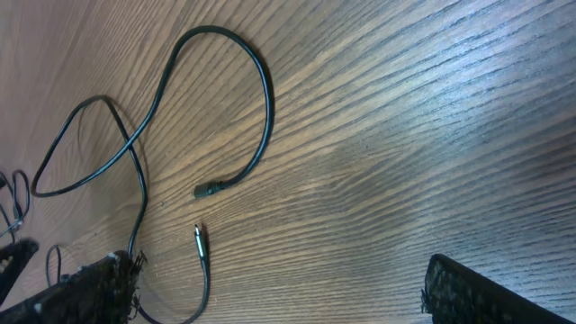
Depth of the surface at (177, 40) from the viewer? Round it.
25 cm
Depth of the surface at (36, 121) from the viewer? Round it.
49 cm
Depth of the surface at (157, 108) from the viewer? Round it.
28 cm
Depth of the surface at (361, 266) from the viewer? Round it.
18 cm
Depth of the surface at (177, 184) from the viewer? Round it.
28 cm
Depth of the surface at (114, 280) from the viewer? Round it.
8 cm
